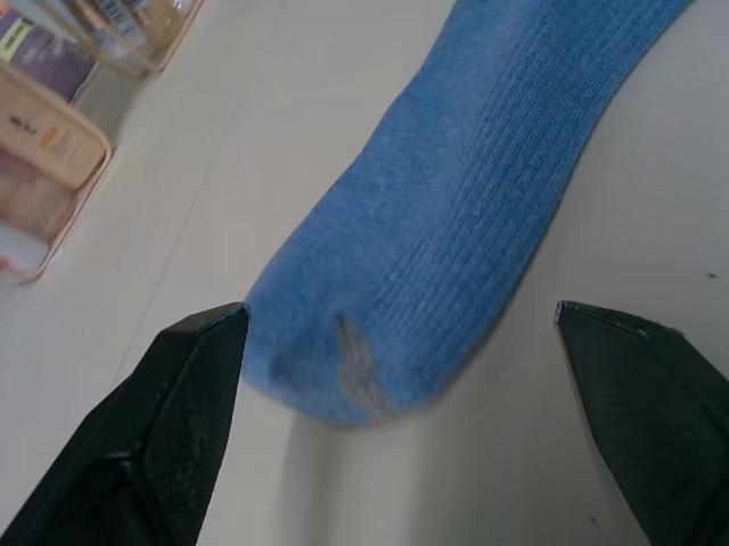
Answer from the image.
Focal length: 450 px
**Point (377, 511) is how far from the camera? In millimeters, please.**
105 mm

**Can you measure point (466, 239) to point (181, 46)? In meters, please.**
0.360 m

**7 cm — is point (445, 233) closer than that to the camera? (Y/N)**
N

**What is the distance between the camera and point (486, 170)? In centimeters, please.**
11.2 cm

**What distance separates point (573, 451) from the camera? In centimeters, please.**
8.8 cm

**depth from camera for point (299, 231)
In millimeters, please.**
145 mm

